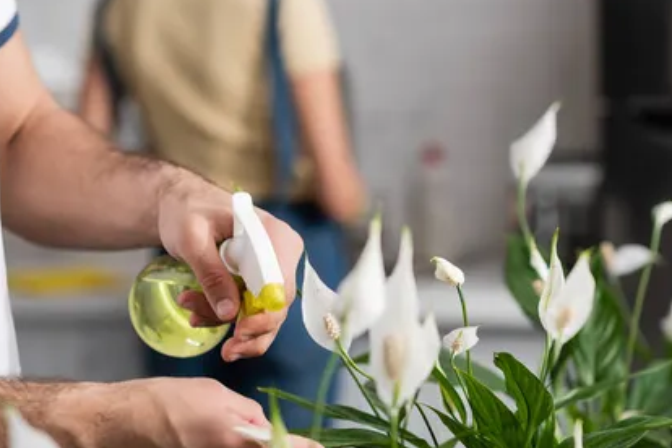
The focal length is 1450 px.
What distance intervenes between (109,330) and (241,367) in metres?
0.65

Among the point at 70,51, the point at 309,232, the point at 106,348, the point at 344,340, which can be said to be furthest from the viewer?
the point at 70,51

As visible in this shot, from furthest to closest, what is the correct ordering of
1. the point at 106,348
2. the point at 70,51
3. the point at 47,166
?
the point at 70,51 → the point at 106,348 → the point at 47,166

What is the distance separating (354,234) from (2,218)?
179 centimetres

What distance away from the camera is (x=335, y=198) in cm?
244

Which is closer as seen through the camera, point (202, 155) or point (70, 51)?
point (202, 155)

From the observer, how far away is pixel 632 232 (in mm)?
2573

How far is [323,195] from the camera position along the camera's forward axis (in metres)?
2.45

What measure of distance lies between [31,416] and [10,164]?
1.90ft

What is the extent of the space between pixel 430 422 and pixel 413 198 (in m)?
2.31

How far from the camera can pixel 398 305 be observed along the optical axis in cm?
62

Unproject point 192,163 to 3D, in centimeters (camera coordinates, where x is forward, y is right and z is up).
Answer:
(255, -25, 11)

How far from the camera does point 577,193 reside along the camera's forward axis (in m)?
2.88

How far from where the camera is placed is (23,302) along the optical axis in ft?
9.10

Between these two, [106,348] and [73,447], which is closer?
[73,447]

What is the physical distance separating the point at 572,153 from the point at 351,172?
0.79 meters

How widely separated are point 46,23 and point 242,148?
102 centimetres

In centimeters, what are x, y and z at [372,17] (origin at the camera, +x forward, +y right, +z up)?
(324, 8, 46)

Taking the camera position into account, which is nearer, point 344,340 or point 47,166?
point 344,340

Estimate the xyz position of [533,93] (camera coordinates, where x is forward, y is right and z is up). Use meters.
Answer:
(3.19, 0.43, 0.28)

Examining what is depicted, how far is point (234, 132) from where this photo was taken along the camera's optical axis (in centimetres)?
252

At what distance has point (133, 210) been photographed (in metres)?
1.09

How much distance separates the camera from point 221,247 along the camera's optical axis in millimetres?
875
